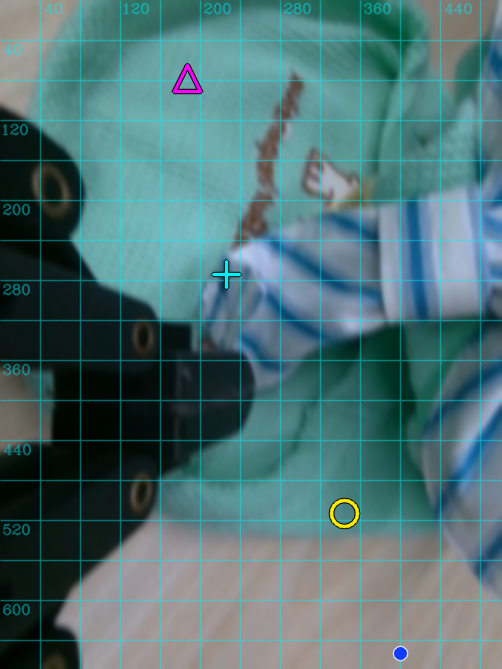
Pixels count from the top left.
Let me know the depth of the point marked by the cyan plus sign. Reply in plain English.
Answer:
The range from the camera to the point marked by the cyan plus sign is 12.1 centimetres.
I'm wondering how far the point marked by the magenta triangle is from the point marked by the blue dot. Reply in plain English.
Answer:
The Euclidean distance from the point marked by the blue dot to the point marked by the magenta triangle measures 19.3 centimetres.
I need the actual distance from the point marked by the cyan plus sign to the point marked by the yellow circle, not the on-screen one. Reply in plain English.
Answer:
The distance of the point marked by the cyan plus sign from the point marked by the yellow circle is about 8.2 centimetres.
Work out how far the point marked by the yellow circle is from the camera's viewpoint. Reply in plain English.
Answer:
Relative to the camera, the point marked by the yellow circle sits at a depth of 14.0 centimetres.
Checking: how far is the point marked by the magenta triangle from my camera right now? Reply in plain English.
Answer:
The photo places the point marked by the magenta triangle at a depth of 13.3 centimetres.
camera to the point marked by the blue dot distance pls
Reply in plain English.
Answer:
The range from the camera to the point marked by the blue dot is 14.8 centimetres.
